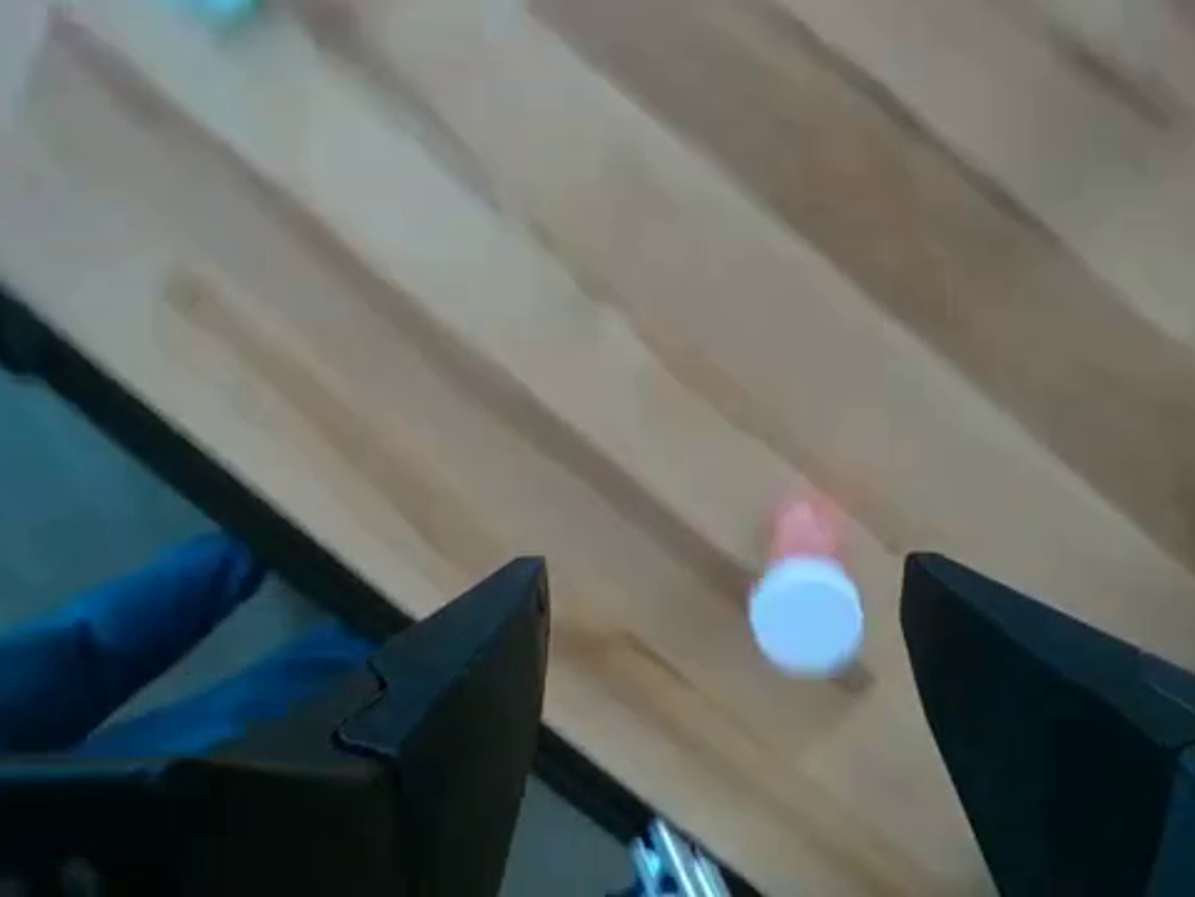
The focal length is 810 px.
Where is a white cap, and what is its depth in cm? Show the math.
Pixel: (805, 606)
Edge pixels: (806, 556), (806, 676)
Apparent span = 676 - 556 = 120 px
True span ≈ 3.2 cm
Distance from the camera = focal length · true span / apparent span = 810 · 3.2 / 120 = 21.6 cm
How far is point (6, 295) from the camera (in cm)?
27.8
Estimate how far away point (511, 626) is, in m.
0.08
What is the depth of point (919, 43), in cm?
21.4
